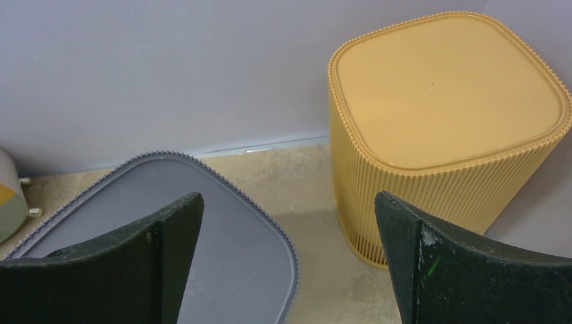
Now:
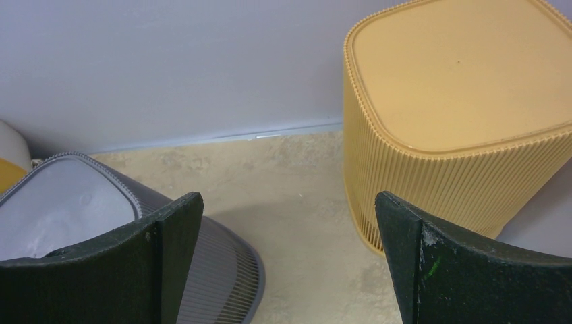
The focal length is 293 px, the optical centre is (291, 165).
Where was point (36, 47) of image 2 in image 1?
[27, 69]
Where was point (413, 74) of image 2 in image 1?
[392, 95]
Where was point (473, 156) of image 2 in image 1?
[447, 172]
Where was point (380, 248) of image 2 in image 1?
[369, 257]
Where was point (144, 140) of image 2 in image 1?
[134, 156]
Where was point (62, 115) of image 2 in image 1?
[51, 133]
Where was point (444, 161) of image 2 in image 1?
[422, 177]
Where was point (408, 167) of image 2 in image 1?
[390, 183]
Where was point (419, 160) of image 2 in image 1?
[400, 176]
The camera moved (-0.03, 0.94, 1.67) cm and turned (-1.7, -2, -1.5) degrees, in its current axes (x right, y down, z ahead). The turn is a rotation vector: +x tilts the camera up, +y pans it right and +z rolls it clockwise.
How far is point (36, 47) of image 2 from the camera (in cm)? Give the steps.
In image 1: (27, 69)
Lens distortion: small
Without the rotation = (27, 69) rotated by (1.7, 2, 1.5) degrees = (45, 56)
Shift in x = 45 - 36 = 9 px, too small to triangulate
Estimated depth ≈ 49.9 cm
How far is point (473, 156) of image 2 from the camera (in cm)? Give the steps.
In image 1: (447, 172)
Lens distortion: small
Without the rotation = (447, 172) rotated by (1.7, 2, 1.5) degrees = (460, 168)
Shift in x = 460 - 473 = -13 px
Pixels from centre = 460 - 291 = 169 px
Depth = (focal length * move right - pixels from centre * move ahead) / shift = (293 * (-0.03) - 169 * 1.67) / (-13) = (-8.79 - 282.23) / (-13) = -291.02 / (-13) = 22.4 cm
